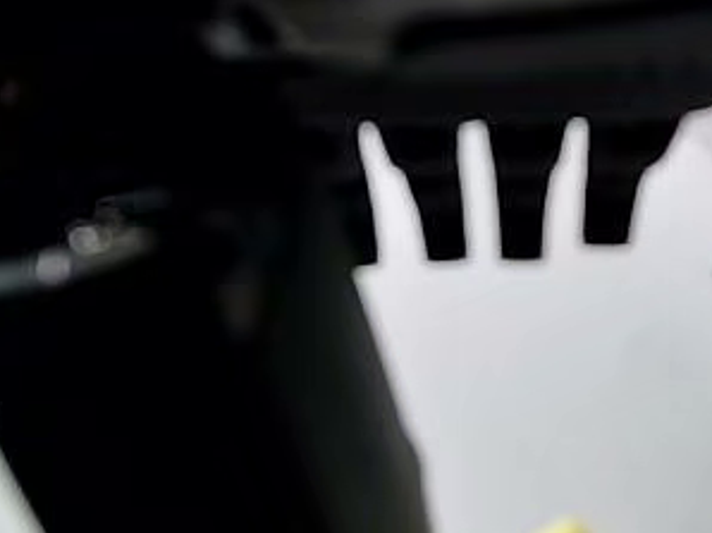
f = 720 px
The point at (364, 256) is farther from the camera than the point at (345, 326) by 57 mm.
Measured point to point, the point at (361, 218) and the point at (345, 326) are 49 mm apart.
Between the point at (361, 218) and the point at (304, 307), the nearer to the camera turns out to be the point at (304, 307).
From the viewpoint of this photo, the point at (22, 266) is 64 mm away.
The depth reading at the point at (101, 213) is 66 mm.
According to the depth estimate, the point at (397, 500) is 76 mm from the camera.
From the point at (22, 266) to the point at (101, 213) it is 7 mm.
